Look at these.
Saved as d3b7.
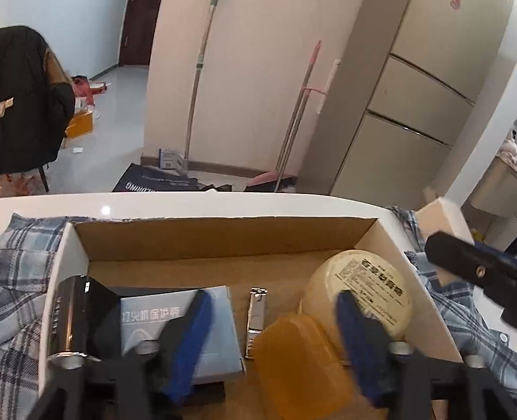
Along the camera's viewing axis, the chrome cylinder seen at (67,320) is 0.092 metres out.
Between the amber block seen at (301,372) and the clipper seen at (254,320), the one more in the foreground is the amber block.
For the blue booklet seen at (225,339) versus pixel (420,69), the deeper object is pixel (420,69).
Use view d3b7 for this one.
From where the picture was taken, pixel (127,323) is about 0.117 metres away.
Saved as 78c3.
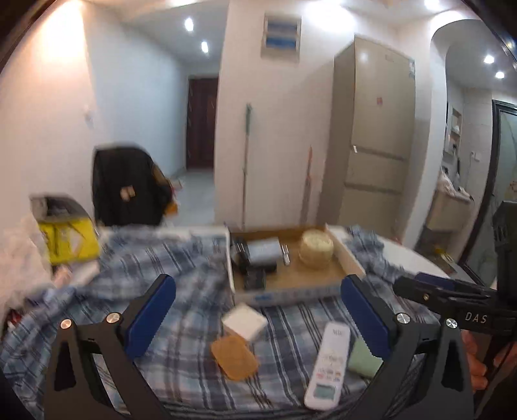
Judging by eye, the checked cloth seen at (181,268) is 0.359 metres from the camera.
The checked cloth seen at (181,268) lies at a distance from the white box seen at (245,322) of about 0.179 metres.
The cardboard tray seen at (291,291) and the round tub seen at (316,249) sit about 0.118 metres from each other.
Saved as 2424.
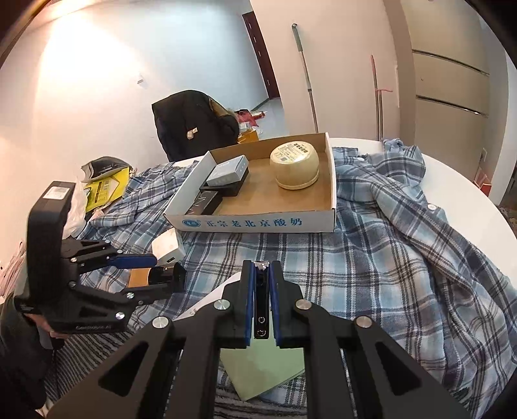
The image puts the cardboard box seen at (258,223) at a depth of 0.234 metres.
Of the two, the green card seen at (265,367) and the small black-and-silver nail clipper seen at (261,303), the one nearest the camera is the small black-and-silver nail clipper.
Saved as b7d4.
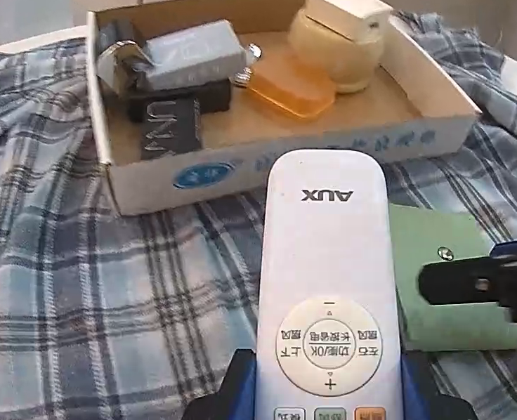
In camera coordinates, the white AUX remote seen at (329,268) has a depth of 0.128 metres.
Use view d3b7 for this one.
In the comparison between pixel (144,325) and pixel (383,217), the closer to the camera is pixel (144,325).
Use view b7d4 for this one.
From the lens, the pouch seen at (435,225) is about 0.242 metres away.
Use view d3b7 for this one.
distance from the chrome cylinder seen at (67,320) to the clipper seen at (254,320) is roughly 0.114 metres
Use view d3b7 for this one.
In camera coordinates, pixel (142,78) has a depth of 2.998 metres.
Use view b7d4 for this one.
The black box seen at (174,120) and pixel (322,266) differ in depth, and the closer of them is pixel (322,266).
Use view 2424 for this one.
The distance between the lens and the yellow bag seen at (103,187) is 0.533 metres.
